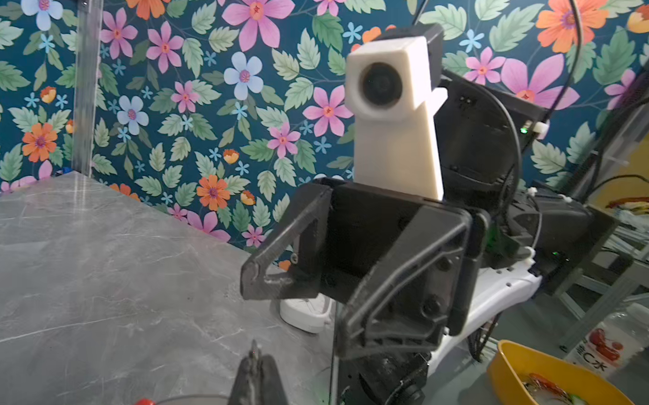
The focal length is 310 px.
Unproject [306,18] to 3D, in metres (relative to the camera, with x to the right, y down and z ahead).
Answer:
(-0.040, -0.328, 0.591)

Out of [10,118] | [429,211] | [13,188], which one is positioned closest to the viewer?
[429,211]

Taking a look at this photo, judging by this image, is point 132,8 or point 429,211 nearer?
point 429,211

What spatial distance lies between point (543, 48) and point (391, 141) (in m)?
0.553

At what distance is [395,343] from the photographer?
0.533 feet

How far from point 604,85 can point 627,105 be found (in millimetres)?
42

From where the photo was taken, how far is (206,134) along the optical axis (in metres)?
0.684

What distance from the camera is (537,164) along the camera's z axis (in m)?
0.651

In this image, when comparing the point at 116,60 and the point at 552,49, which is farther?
the point at 116,60

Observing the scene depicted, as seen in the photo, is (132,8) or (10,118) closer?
(10,118)

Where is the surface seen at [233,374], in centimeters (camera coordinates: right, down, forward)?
(-13.5, 23.5, 43.7)

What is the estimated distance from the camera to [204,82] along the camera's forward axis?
2.111 feet

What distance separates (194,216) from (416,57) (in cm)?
72.0

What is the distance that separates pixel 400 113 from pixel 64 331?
19.21 inches

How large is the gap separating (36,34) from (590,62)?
3.222 feet

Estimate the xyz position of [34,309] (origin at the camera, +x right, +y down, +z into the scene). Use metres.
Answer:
(-0.411, 0.144, 0.368)

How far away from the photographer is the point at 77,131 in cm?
66.6

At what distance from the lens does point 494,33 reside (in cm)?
58.3

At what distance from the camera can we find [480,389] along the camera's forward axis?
0.644 m

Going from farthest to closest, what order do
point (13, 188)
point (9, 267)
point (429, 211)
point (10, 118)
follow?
point (13, 188) → point (10, 118) → point (9, 267) → point (429, 211)

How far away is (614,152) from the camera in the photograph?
23.81 inches

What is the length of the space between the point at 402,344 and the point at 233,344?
1.290 feet

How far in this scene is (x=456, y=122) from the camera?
232 mm
